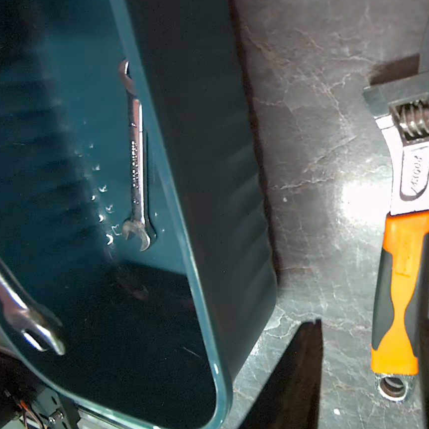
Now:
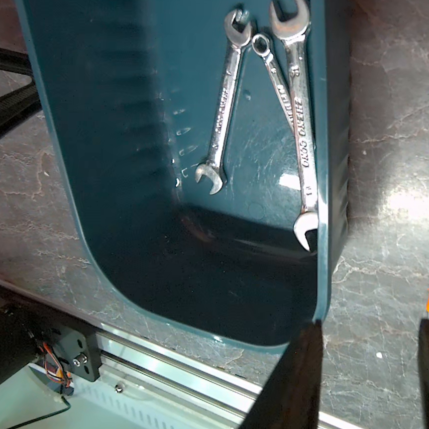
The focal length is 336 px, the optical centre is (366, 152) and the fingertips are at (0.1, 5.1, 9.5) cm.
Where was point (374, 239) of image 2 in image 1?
[310, 290]
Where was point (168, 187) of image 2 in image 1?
[99, 247]
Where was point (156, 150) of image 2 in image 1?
[79, 209]
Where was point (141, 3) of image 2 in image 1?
[38, 59]
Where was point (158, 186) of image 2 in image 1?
[88, 247]
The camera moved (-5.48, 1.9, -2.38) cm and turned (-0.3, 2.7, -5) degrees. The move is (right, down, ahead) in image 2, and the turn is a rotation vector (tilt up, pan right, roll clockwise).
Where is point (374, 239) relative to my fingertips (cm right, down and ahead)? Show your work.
Match in image 1: (310, 290)
Lens distortion: small
With the camera's turn undone = (310, 290) rotated by (0.3, -2.7, 5) degrees = (282, 283)
Shift in x = 282 - 374 = -92 px
Pixels from centre = 282 - 366 = -84 px
Depth = (focal length · move right - pixels from centre · move ahead) / shift = (336 · (-5.48) - (-84) · (-2.38)) / (-92) = (-1841.28 - 199.92) / (-92) = -2041.2 / (-92) = 22.2 cm
Right of the camera ≈ 0.5 cm
Down from the camera ≈ 5.3 cm
Offset = (right, down, depth) - fingertips = (0.5, 5.3, 22.2) - (0.1, 5.1, 9.5) = (0.4, 0.2, 12.7) cm
Between the fingers? no
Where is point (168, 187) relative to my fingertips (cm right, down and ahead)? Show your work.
Match in image 1: (99, 247)
Lens distortion: small
With the camera's turn undone = (99, 247) rotated by (0.3, -2.7, 5) degrees = (65, 224)
Shift in x = 65 - 168 = -103 px
Pixels from centre = 65 - 366 = -301 px
Depth = (focal length · move right - pixels from centre · move ahead) / shift = (336 · (-5.48) - (-301) · (-2.38)) / (-103) = (-1841.28 - 716.38) / (-103) = -2557.66 / (-103) = 24.8 cm
Right of the camera ≈ -14.6 cm
Down from the camera ≈ 2.4 cm
Offset = (right, down, depth) - fingertips = (-14.6, 2.4, 24.8) - (0.1, 5.1, 9.5) = (-14.7, -2.7, 15.3) cm
Between the fingers? no
